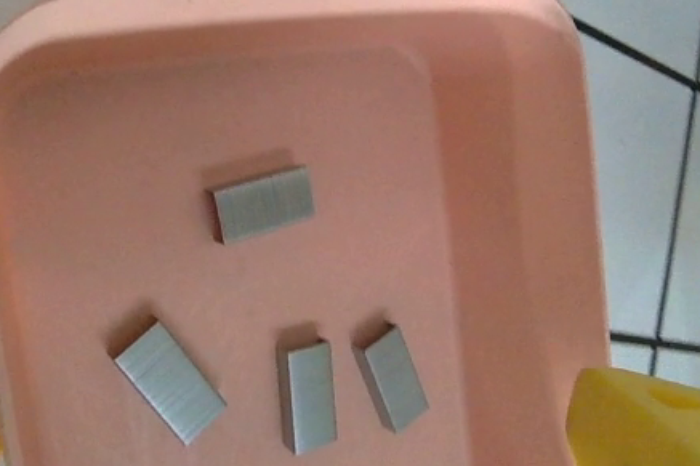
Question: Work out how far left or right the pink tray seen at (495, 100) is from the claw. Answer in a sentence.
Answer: The off-center distance of the pink tray seen at (495, 100) from the gripper centerline is 5.2 centimetres right.

